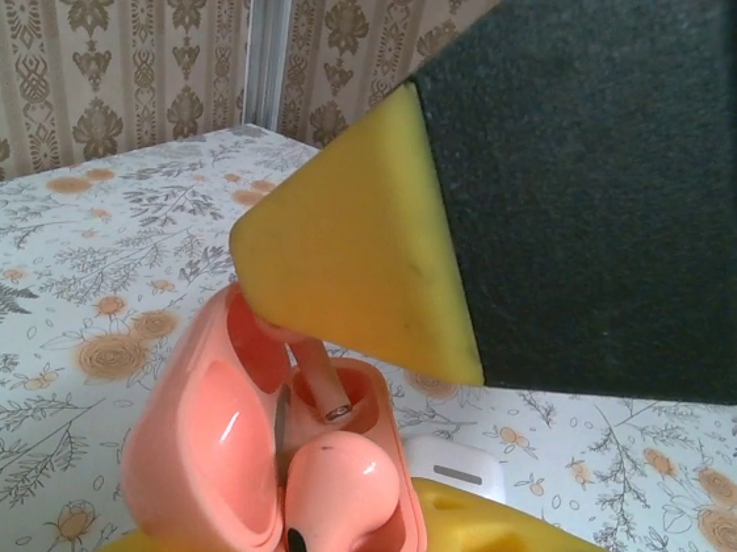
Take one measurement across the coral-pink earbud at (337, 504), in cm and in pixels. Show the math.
Physical size ≈ 1.4 cm
Edges: (285, 504), (397, 504)
Size in the image = 397 - 285 = 112 px
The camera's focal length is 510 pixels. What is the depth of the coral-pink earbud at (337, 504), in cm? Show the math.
Depth = focal length · physical size / size in the image = 510 · 1.4 / 112 = 6.4 cm
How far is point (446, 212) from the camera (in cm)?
5.6
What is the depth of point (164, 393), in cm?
6.2
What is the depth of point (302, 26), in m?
0.724
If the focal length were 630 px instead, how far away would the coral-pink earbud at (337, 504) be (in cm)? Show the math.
Depth = focal length · physical size / size in the image = 630 · 1.4 / 112 = 7.9 cm
